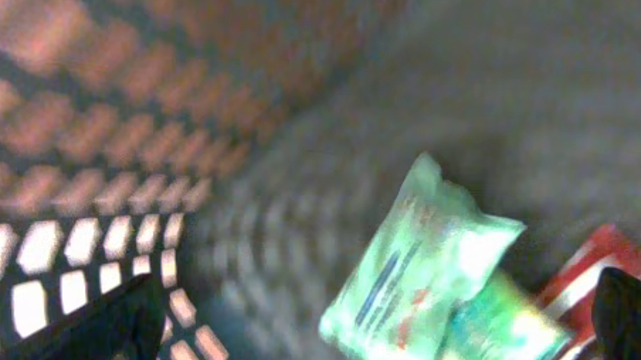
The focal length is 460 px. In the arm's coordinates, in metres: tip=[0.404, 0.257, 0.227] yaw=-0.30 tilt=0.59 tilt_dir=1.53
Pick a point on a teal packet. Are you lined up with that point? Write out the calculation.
Teal packet: pixel (438, 245)
Going straight down, the gripper lands at: (431, 224)
Error right in the image ≈ 0.005 m
Error up in the image ≈ -0.012 m
Image right, in the arm's axes = (cos(yaw), sin(yaw)) = (cos(-0.30), sin(-0.30)) = (0.955, -0.296)
Image up, in the arm's axes = (-sin(yaw), cos(yaw)) = (0.296, 0.955)
Move = error right · image right + error up · image up = 0.005 · (0.955, -0.296) + (-0.012) · (0.296, 0.955) = (0.001, -0.013) m
New position = tip + move = (0.404, 0.257) + (0.001, -0.013) = (0.405, 0.244) m
Length of the move = √(0.001² + (-0.013)²) = 0.013 m
Lined up (within 0.02 m)? 0.013 < 0.02, so yes
